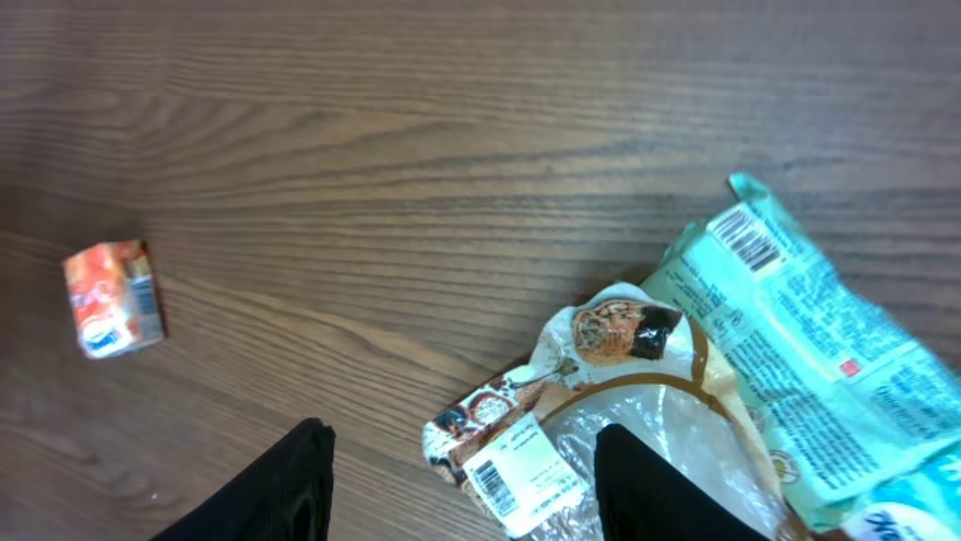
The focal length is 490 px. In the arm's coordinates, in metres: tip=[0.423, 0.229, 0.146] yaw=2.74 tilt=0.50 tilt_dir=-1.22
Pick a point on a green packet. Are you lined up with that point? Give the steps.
Green packet: at (849, 391)
Where the gripper would land: (574, 333)
Gap right in the image ≈ 0.098 m
Gap up in the image ≈ -0.015 m
Image right, in the arm's axes = (cos(yaw), sin(yaw)) = (cos(2.74), sin(2.74)) = (-0.920, 0.391)
Image up, in the arm's axes = (-sin(yaw), cos(yaw)) = (-0.391, -0.920)
Move = gap right × image right + gap up × image up = 0.098 × (-0.920, 0.391) + (-0.015) × (-0.391, -0.920) = (-0.084, 0.052) m
Target = tip + move = (0.423, 0.229) + (-0.084, 0.052) = (0.339, 0.281) m
Distance to move = √((-0.084)² + 0.052²) = 0.099 m
Lined up (within 0.02 m)? 0.099 ≥ 0.02, so no
